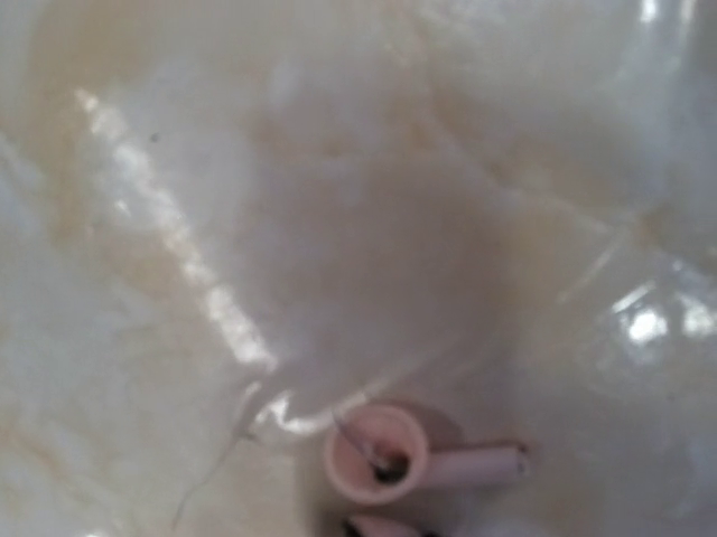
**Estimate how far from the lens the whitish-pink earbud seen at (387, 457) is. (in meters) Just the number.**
0.087

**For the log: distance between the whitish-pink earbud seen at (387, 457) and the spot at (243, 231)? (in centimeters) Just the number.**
4.1

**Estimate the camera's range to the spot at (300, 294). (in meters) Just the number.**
0.086

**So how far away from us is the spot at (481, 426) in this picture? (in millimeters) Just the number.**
90

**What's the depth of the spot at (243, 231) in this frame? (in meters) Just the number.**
0.084

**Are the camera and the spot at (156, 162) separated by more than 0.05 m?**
Yep

